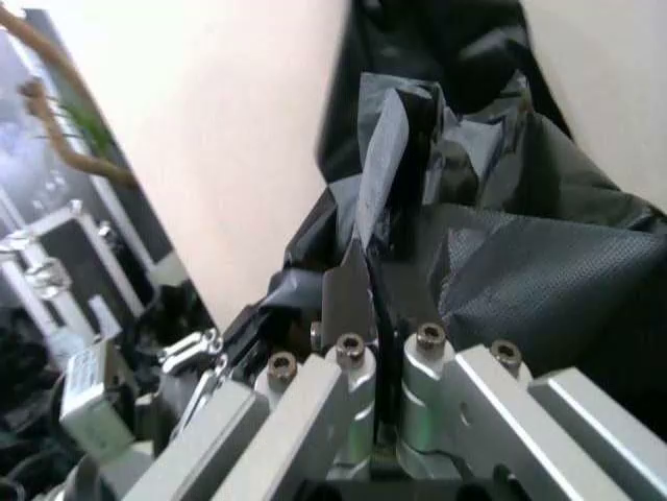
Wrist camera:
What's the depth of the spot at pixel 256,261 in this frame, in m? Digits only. 0.674
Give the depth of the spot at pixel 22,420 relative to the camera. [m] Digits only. 0.793
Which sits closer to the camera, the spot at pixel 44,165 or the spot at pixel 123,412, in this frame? spot at pixel 123,412
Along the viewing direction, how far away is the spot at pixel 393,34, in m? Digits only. 0.397
